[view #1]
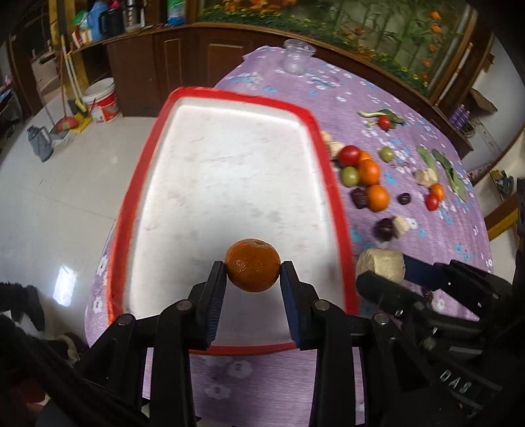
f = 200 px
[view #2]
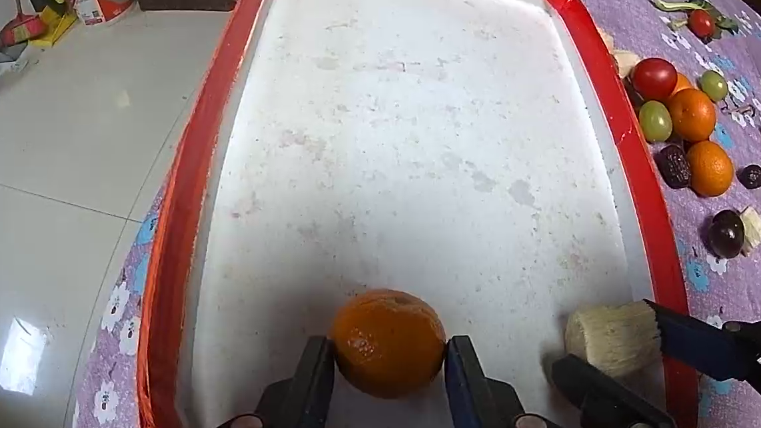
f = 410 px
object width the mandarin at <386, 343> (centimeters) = 3.2
